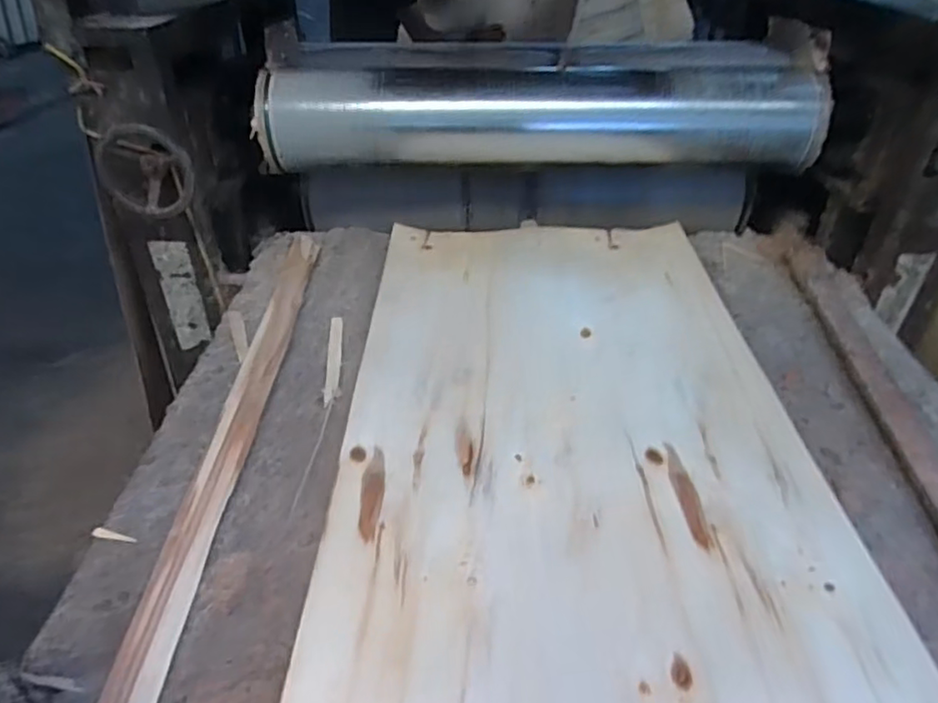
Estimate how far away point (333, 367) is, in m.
1.01
